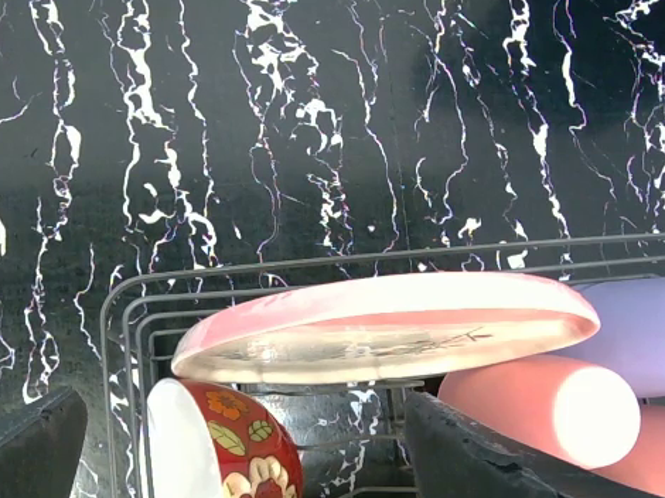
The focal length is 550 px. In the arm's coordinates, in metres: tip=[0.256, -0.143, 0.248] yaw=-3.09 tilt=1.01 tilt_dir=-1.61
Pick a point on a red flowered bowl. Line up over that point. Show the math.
Red flowered bowl: pixel (225, 461)
Spot straight below the gripper: (210, 402)
Gap right in the image ≈ 0.007 m
Gap up in the image ≈ -0.026 m
Image right, in the arm's axes = (cos(yaw), sin(yaw)) = (cos(-3.09), sin(-3.09)) = (-0.999, -0.052)
Image up, in the arm's axes = (-sin(yaw), cos(yaw)) = (0.052, -0.999)
Move = gap right * image right + gap up * image up = 0.007 * (-0.999, -0.052) + (-0.026) * (0.052, -0.999) = (-0.008, 0.026) m
Target = tip + move = (0.256, -0.143) + (-0.008, 0.026) = (0.248, -0.117) m
Length of the move = sqrt((-0.008)^2 + 0.026^2) = 0.027 m
Lined up to begin with (within 0.02 m)? 0.027 >= 0.02, so no
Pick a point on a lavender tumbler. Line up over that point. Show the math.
Lavender tumbler: pixel (650, 338)
Spot straight below the gripper: (210, 402)
Gap right in the image ≈ 0.268 m
Gap up in the image ≈ 0.043 m
Image right, in the arm's axes = (cos(yaw), sin(yaw)) = (cos(-3.09), sin(-3.09)) = (-0.999, -0.052)
Image up, in the arm's axes = (-sin(yaw), cos(yaw)) = (0.052, -0.999)
Move = gap right * image right + gap up * image up = 0.268 * (-0.999, -0.052) + 0.043 * (0.052, -0.999) = (-0.265, -0.057) m
Target = tip + move = (0.256, -0.143) + (-0.265, -0.057) = (-0.009, -0.200) m
Length of the move = sqrt((-0.265)^2 + (-0.057)^2) = 0.271 m
Lined up to begin with (within 0.02 m)? 0.271 >= 0.02, so no
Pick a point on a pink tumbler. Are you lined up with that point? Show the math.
Pink tumbler: pixel (565, 408)
Spot straight below the gripper: (210, 402)
Gap right in the image ≈ 0.181 m
Gap up in the image ≈ 0.001 m
Image right, in the arm's axes = (cos(yaw), sin(yaw)) = (cos(-3.09), sin(-3.09)) = (-0.999, -0.052)
Image up, in the arm's axes = (-sin(yaw), cos(yaw)) = (0.052, -0.999)
Move = gap right * image right + gap up * image up = 0.181 * (-0.999, -0.052) + 0.001 * (0.052, -0.999) = (-0.181, -0.010) m
Target = tip + move = (0.256, -0.143) + (-0.181, -0.010) = (0.075, -0.153) m
Length of the move = sqrt((-0.181)^2 + (-0.010)^2) = 0.181 m
Lined up (within 0.02 m)? 0.181 >= 0.02, so no
